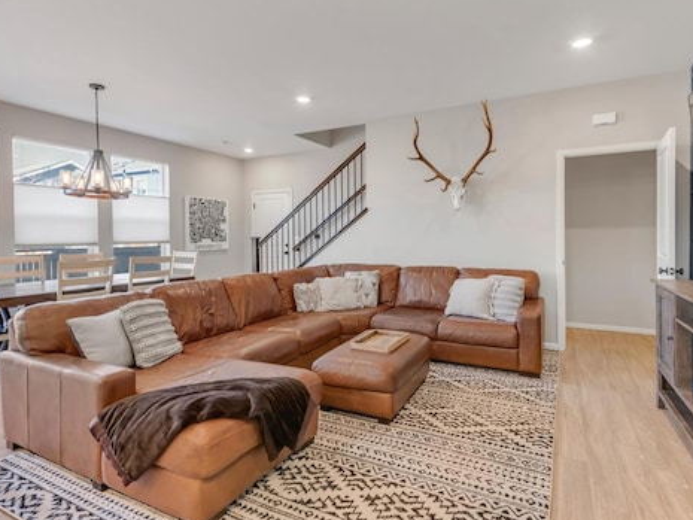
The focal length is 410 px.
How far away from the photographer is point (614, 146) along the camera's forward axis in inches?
158

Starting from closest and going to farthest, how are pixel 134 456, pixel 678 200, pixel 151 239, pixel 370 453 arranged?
pixel 134 456, pixel 370 453, pixel 678 200, pixel 151 239

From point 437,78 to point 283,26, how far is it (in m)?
1.67

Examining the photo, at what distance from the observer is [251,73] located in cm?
364

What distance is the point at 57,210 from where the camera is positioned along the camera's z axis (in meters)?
4.94

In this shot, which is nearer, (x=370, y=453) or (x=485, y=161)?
(x=370, y=453)

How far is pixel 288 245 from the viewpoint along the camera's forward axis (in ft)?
23.6

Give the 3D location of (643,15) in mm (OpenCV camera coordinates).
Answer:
(2009, -1663, 2717)

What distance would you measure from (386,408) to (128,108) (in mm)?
4315

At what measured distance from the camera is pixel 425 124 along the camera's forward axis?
16.2 ft

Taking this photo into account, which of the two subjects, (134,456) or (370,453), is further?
(370,453)

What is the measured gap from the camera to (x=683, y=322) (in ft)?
8.13

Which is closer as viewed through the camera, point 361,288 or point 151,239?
point 361,288

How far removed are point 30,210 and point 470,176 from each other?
202 inches

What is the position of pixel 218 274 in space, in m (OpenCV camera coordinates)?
(-2.28, 0.25, 7.24)

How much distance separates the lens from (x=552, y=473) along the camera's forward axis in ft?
7.11

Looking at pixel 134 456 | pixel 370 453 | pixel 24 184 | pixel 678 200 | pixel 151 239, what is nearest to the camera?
pixel 134 456

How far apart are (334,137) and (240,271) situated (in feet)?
10.1

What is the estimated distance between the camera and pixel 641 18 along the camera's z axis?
2760 millimetres

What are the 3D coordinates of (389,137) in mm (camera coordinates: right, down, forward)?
(554, -1589, 5204)

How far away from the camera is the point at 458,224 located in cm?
487

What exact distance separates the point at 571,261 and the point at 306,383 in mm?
4319

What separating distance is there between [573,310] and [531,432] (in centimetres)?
329
